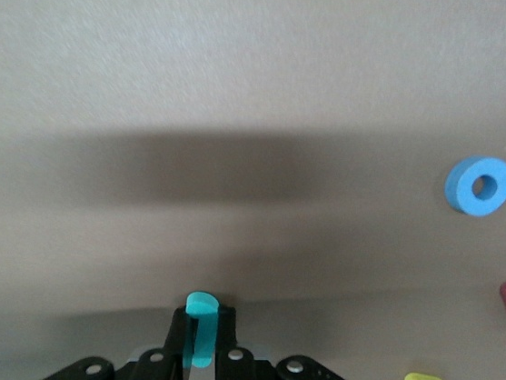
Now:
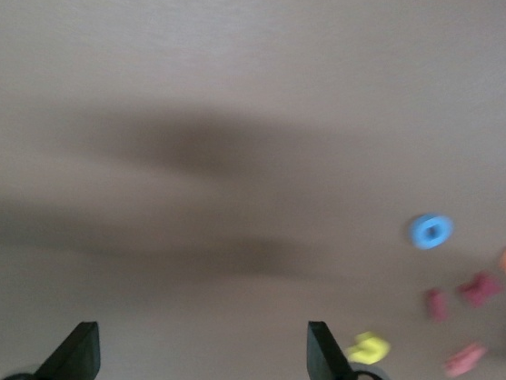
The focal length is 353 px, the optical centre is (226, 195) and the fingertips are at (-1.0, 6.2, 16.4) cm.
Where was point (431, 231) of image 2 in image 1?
[482, 185]
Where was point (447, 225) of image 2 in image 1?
[502, 171]
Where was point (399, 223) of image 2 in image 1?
[429, 182]
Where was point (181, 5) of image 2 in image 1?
out of view
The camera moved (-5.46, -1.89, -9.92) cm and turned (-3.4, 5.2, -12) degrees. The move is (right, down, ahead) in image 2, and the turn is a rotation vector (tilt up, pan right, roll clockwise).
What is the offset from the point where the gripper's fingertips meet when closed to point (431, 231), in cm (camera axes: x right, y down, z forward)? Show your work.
Same point in image 1: (482, 185)
Lens distortion: small
Corrected for the turn = (482, 185) rotated by (3.4, -5.2, 12) degrees = (435, 212)
Disparity in y = 212 - 231 = -19 px
Pixels from centre = 212 - 195 = 17 px
Depth = (focal length · move down - pixels from centre · move ahead) / disparity = (353 · (-1.89) - 17 · (-9.92)) / (-19) = (-667.17 - (-168.64)) / (-19) = -498.53 / (-19) = 26.2 cm
Right of the camera ≈ 15.4 cm
Down from the camera ≈ 2.7 cm
From the fingertips = (right, down, depth) - fingertips = (15.4, 2.7, 26.2) - (-1.0, 6.2, 16.4) = (16.4, -3.5, 9.8) cm
Would closing now pinch that exact spot? no
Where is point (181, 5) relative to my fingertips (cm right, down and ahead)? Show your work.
Same point in image 1: out of view, so can't triangulate
Depth ≈ 19.4 cm
Right of the camera ≈ -2.5 cm
Down from the camera ≈ -10.6 cm
From the fingertips = (right, down, depth) - fingertips = (-2.5, -10.6, 19.4) - (-1.0, 6.2, 16.4) = (-1.5, -16.8, 3.0) cm
Would closing now pinch that exact spot? no
